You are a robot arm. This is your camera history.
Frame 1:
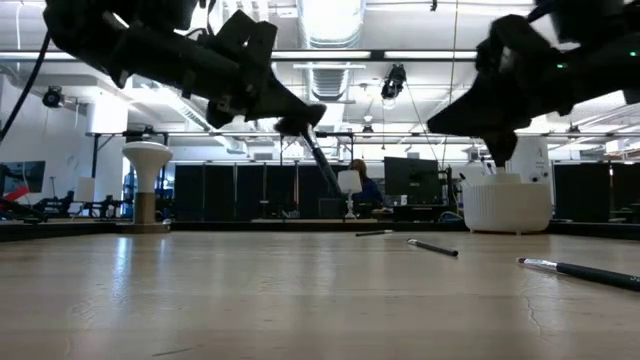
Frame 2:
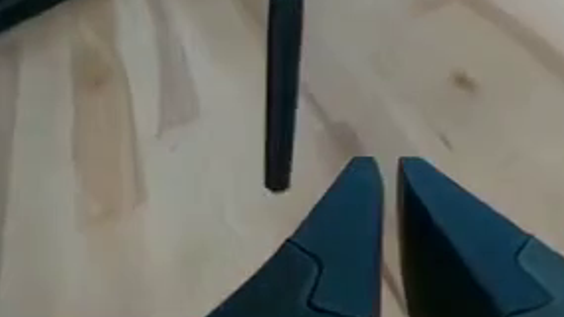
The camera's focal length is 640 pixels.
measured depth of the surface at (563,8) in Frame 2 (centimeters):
32.7
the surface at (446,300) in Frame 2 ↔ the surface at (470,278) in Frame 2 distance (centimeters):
1.1
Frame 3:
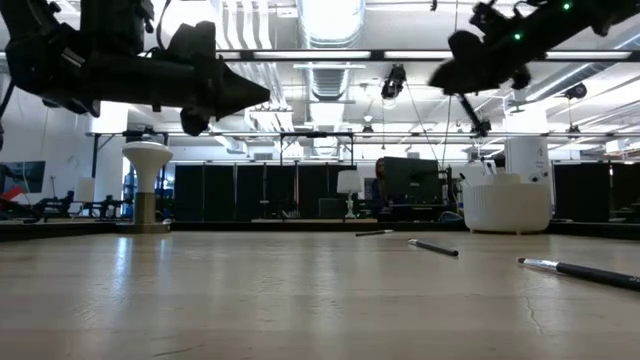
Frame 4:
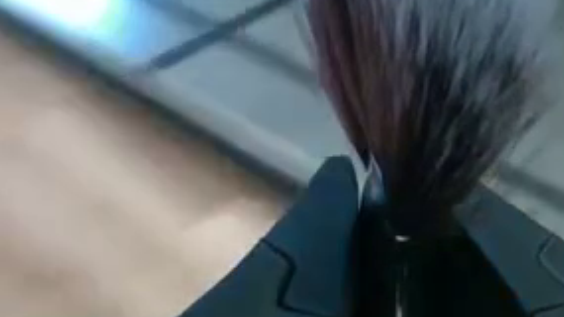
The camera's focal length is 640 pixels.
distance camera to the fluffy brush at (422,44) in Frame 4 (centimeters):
7.3
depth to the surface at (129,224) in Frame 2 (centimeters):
34.9
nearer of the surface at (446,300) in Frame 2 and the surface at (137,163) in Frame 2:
surface at (446,300) in Frame 2
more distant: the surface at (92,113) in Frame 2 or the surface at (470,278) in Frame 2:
surface at (92,113) in Frame 2
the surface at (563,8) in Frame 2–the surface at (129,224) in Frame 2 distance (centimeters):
25.6
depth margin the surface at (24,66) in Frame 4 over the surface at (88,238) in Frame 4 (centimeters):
13.1
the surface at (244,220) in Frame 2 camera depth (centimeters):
31.7
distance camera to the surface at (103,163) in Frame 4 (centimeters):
46.8
